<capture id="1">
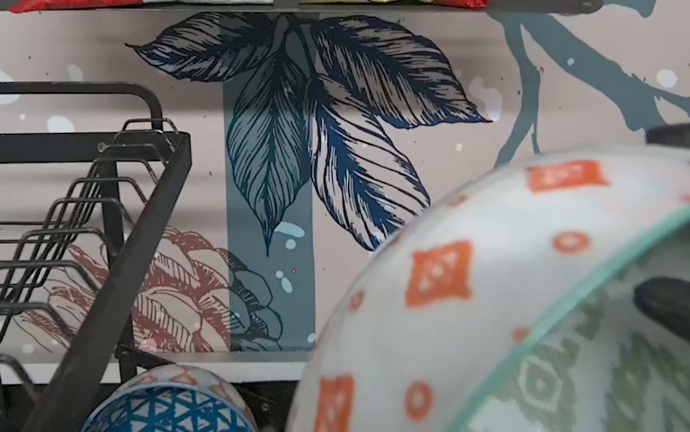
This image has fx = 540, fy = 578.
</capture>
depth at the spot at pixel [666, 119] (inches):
21.1
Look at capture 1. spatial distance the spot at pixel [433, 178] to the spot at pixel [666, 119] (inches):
8.8
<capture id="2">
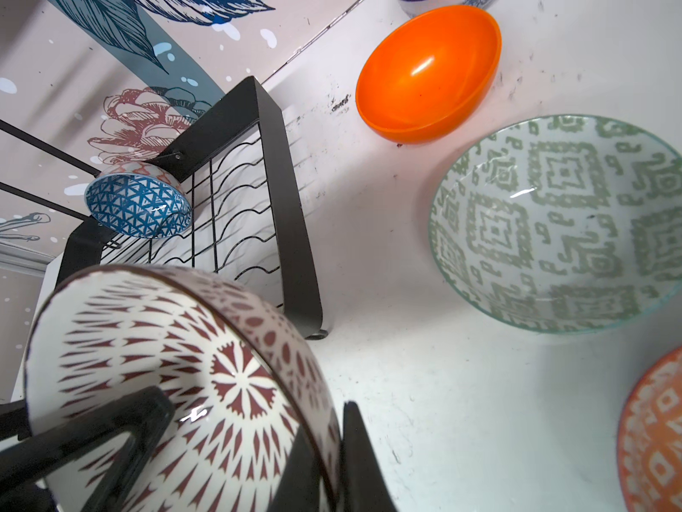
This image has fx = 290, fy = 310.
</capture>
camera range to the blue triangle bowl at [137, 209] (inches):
15.4
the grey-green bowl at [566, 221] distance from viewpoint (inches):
7.6
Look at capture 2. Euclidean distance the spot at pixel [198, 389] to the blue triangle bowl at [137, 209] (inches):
14.3
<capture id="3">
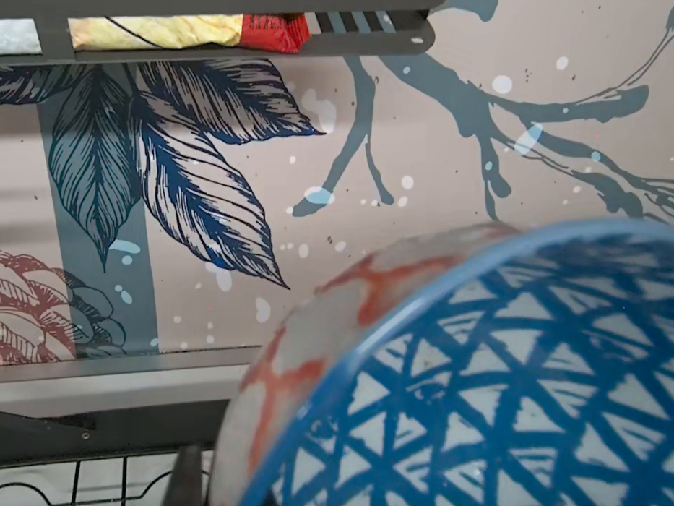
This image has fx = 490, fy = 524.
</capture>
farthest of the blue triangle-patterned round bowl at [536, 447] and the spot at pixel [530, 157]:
spot at pixel [530, 157]
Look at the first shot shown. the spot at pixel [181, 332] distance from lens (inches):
22.4
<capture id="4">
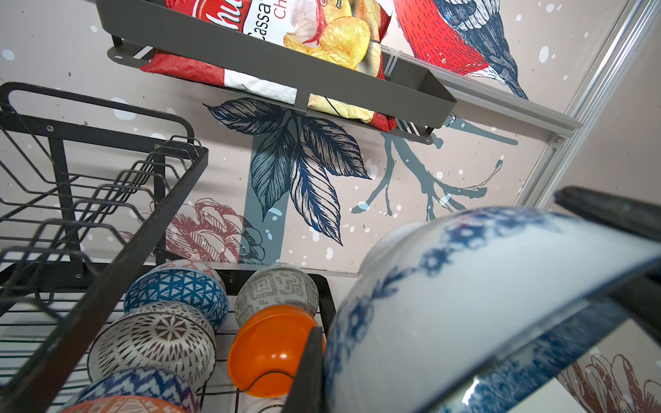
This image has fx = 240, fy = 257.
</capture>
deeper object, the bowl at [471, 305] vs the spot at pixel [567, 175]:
spot at pixel [567, 175]
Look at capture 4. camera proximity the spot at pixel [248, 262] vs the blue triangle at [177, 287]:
blue triangle at [177, 287]
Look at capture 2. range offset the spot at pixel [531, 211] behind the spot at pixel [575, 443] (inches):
1.4
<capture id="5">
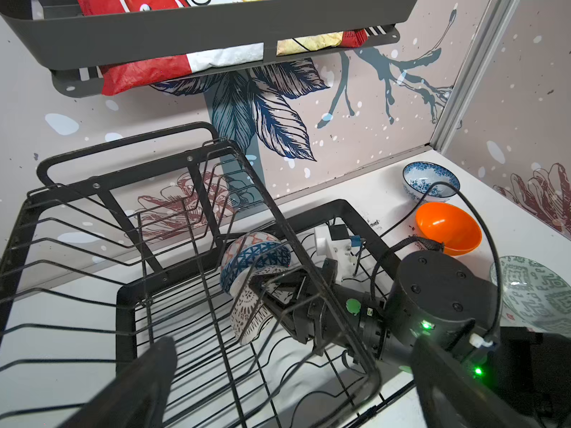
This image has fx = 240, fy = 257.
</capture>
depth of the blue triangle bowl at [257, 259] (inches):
13.4
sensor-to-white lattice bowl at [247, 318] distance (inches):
11.9
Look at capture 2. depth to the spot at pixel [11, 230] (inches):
23.6
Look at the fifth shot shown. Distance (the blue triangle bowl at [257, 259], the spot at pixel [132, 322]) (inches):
8.5
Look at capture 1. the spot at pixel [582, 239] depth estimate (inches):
2.6
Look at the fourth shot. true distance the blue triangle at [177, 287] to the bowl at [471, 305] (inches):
12.9
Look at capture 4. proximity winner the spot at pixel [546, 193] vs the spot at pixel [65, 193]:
spot at pixel [65, 193]
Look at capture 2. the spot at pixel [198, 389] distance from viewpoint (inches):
5.1
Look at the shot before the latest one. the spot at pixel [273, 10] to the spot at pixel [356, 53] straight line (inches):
4.2
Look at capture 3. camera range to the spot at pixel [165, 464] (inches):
14.8
